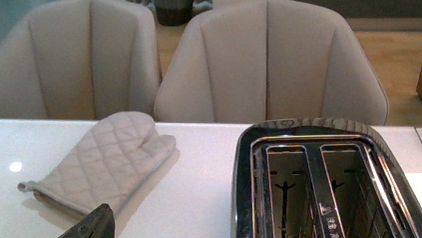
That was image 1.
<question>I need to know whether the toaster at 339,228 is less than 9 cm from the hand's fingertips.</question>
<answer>No</answer>
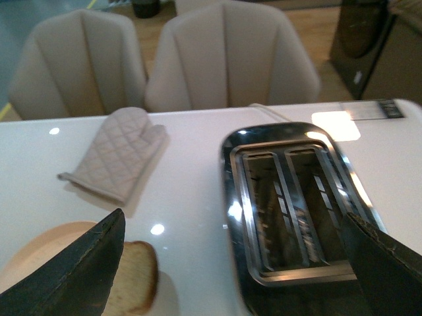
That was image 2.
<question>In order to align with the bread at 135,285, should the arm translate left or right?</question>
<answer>Left</answer>
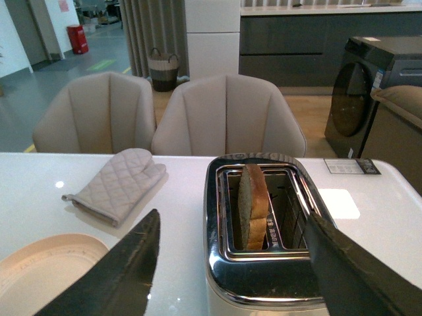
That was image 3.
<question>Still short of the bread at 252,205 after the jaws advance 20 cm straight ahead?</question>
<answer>No</answer>
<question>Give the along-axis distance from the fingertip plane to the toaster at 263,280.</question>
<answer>8.1 cm</answer>
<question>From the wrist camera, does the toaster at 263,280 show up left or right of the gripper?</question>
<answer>Right</answer>
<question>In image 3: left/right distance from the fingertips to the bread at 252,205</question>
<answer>3.7 cm to the right</answer>
